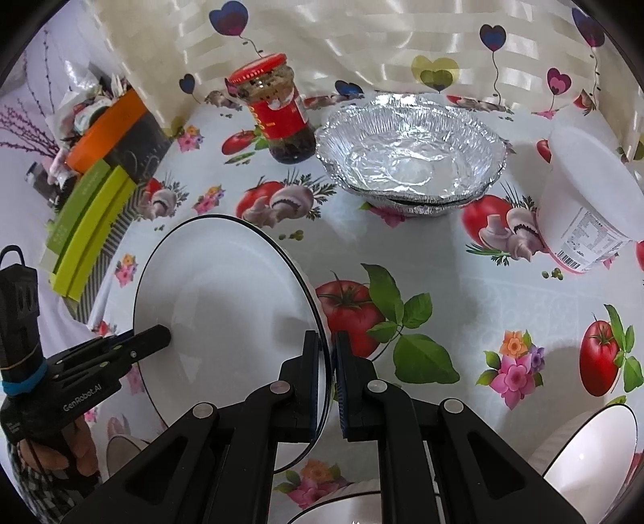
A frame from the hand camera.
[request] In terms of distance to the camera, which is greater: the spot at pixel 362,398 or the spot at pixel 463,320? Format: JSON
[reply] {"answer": "spot at pixel 463,320"}
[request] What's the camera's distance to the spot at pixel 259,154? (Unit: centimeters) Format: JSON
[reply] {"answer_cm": 32.3}
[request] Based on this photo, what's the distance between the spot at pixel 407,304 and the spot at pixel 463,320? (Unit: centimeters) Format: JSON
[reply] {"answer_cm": 4.4}
